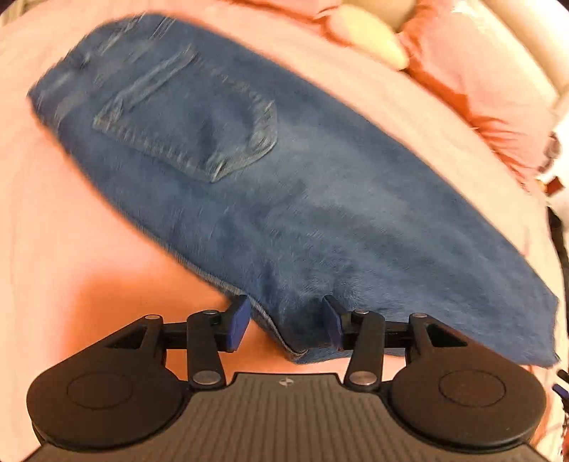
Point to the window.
not found
